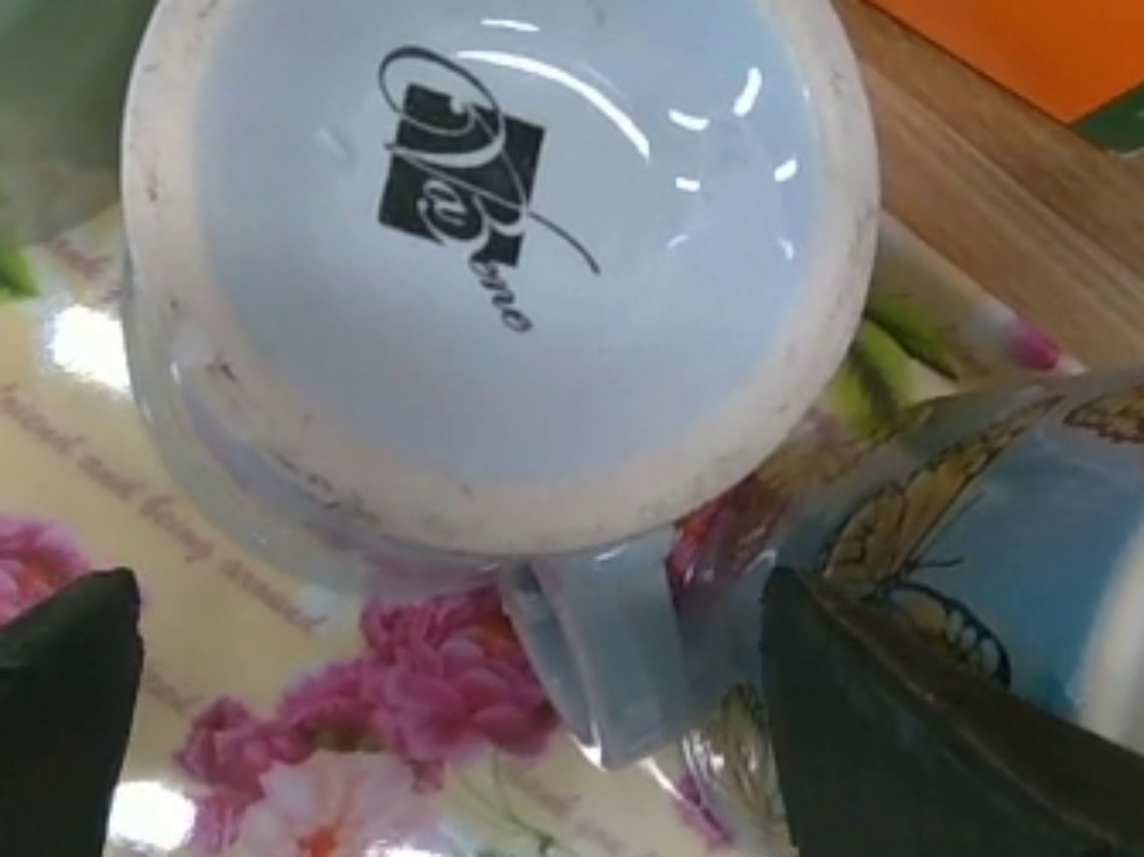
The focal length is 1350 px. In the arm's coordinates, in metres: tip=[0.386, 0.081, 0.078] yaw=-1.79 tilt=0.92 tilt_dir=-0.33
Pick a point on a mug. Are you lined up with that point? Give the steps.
Mug: pixel (500, 141)
Going straight down, the gripper lands at: (402, 567)
Gap right in the image ≈ 0.001 m
Gap up in the image ≈ 0.042 m
Image right, in the arm's axes = (cos(yaw), sin(yaw)) = (cos(-1.79), sin(-1.79)) = (-0.217, -0.976)
Image up, in the arm's axes = (-sin(yaw), cos(yaw)) = (0.976, -0.217)
Move = gap right * image right + gap up * image up = 0.001 * (-0.217, -0.976) + 0.042 * (0.976, -0.217) = (0.041, -0.010) m
Goal = tip + move = (0.386, 0.081) + (0.041, -0.010) = (0.427, 0.071) m
Distance to move = sqrt(0.041^2 + (-0.010)^2) = 0.042 m
Lined up (within 0.02 m)? 0.042 >= 0.02, so no
